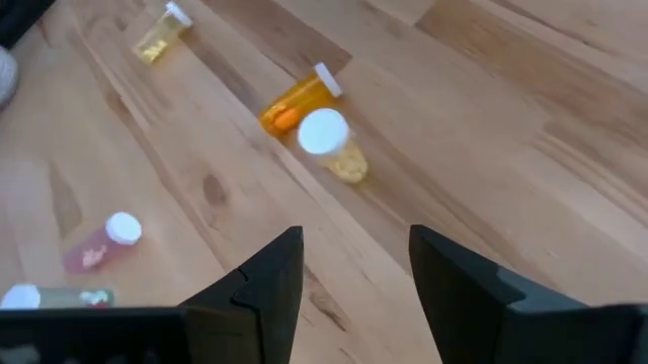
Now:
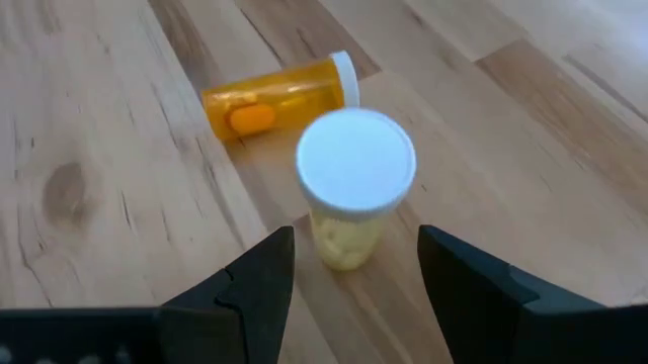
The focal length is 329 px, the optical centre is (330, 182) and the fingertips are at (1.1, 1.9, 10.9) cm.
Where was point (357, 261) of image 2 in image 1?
[361, 175]
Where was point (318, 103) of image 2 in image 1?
[318, 96]
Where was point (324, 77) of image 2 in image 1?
[316, 81]
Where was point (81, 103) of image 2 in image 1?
[200, 142]
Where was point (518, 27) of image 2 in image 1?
out of view
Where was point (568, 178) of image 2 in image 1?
[483, 87]
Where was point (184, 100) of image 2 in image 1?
[248, 120]
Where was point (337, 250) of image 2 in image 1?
[347, 173]
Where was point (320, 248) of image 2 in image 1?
[339, 177]
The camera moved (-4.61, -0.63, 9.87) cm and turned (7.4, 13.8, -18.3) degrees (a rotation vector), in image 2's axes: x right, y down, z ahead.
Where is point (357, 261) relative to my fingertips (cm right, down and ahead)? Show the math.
Same point in image 1: (361, 175)
Lens distortion: small
Corrected for the turn = (361, 175) rotated by (-7.4, -13.8, 18.3) degrees = (276, 215)
Parallax in x = 276 - 357 = -81 px
Pixels from centre = 276 - 330 = -54 px
Depth = (focal length × move right - pixels from centre × move ahead) / parallax = (329 × (-4.61) - (-54) × 9.87) / (-81) = (-1516.69 - (-532.98)) / (-81) = -983.71 / (-81) = 12.1 cm
Right of the camera = (x - centre x) × depth / focal length = (357 - 330) × 12.1 / 329 = 1.0 cm
Down from the camera = (y - centre y) × depth / focal length = (261 - 182) × 12.1 / 329 = 2.9 cm
From the fingertips = (right, down, depth) - fingertips = (1.0, 2.9, 12.1) - (1.1, 1.9, 10.9) = (-0.1, 1.0, 1.2) cm
Between the fingers? maybe
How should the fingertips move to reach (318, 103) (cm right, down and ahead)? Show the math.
Same point in image 1: (318, 96)
Lens distortion: small
Corrected for the turn = (318, 96) rotated by (-7.4, -13.8, 18.3) degrees = (261, 126)
Parallax in x = 261 - 318 = -57 px
Pixels from centre = 261 - 330 = -69 px
Depth = (focal length × move right - pixels from centre × move ahead) / parallax = (329 × (-4.61) - (-69) × 9.87) / (-57) = (-1516.69 - (-681.03)) / (-57) = -835.66 / (-57) = 14.7 cm
Right of the camera = (x - centre x) × depth / focal length = (318 - 330) × 14.7 / 329 = -0.5 cm
Down from the camera = (y - centre y) × depth / focal length = (103 - 182) × 14.7 / 329 = -3.5 cm
From the fingertips = (right, down, depth) - fingertips = (-0.5, -3.5, 14.7) - (1.1, 1.9, 10.9) = (-1.6, -5.4, 3.8) cm
Between the fingers? no
